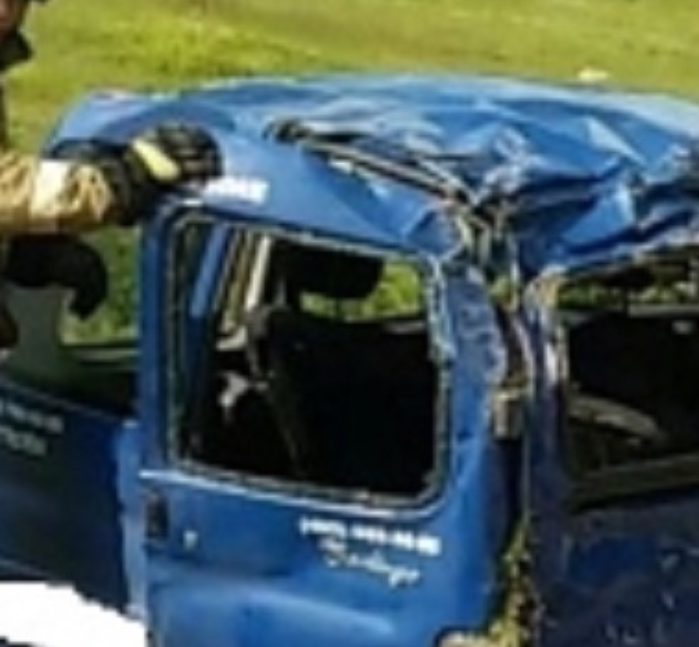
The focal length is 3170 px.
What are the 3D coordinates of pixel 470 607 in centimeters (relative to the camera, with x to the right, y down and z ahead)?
(21, 50, 557)

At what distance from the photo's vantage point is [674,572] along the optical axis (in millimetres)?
5882

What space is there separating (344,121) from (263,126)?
0.16m

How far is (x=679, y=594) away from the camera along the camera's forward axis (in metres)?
5.90

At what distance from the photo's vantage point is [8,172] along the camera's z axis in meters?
5.79

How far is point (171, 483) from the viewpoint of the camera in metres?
5.94

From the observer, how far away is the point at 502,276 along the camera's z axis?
5.67m

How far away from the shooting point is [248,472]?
598 cm

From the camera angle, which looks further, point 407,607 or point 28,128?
point 28,128

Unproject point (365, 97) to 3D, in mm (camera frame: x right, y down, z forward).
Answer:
(32, -456, 6369)

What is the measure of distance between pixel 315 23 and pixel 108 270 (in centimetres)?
2440

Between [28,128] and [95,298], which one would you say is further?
[28,128]

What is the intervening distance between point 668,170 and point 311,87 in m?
0.88

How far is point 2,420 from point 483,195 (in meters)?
1.22

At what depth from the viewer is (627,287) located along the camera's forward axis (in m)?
6.10

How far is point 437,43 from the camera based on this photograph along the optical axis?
30.4 meters

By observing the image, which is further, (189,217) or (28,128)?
(28,128)

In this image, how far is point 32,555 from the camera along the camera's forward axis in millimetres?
6267

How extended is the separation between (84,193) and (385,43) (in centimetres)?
2437

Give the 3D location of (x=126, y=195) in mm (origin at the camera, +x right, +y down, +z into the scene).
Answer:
(-412, -238, 5860)

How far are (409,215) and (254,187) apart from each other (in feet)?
1.13
